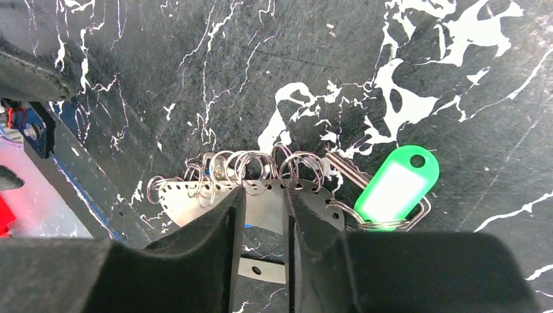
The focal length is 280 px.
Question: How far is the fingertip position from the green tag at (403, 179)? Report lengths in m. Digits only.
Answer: 0.069

